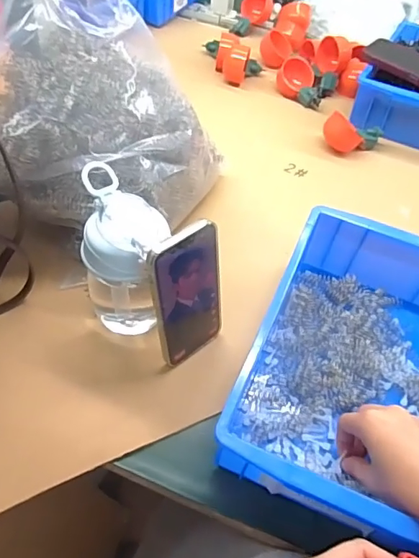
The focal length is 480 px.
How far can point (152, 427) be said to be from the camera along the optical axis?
17.32 inches

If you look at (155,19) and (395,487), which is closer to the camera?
(395,487)

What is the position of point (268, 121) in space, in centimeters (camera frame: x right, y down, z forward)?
(9.5, -25.9, 80.1)

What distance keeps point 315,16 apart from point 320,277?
0.70 m

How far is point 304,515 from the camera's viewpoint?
16.08 inches

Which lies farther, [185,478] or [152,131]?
[152,131]

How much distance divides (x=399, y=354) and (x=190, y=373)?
220 mm

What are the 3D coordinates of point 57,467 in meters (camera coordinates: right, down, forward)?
(-0.133, 0.166, 0.409)

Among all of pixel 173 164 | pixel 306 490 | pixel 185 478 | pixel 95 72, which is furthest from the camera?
pixel 173 164

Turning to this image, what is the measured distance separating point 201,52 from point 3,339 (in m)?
0.72

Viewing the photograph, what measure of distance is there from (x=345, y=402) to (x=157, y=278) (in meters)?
0.22

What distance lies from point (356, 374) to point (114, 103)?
1.187 feet

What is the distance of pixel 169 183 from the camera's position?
1.770ft

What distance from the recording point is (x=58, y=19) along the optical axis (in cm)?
41.8

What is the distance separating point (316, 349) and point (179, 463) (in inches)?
7.04

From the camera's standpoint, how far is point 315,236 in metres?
0.55

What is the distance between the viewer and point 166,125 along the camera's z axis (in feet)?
1.73

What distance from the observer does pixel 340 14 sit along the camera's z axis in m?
0.99

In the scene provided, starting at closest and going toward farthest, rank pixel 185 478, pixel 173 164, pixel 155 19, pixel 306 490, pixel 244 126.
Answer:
pixel 306 490
pixel 185 478
pixel 173 164
pixel 244 126
pixel 155 19

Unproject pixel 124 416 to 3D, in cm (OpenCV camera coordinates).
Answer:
(-8.1, 13.0, 44.2)

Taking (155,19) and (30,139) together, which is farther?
(155,19)

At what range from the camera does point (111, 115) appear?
477mm

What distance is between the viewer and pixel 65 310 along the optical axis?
508 millimetres
